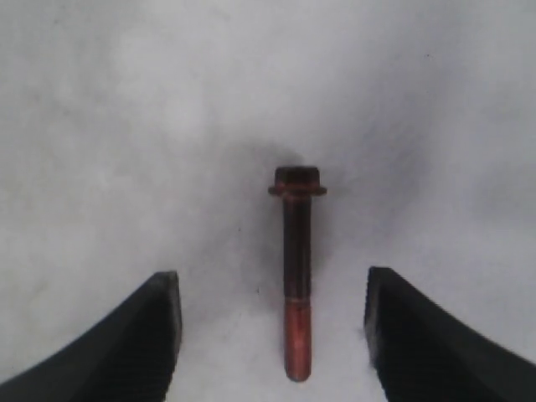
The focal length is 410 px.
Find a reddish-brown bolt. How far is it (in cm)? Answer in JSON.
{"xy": [298, 277], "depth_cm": 14.9}
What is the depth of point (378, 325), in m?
0.106
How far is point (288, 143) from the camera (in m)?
0.164
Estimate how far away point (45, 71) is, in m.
0.149
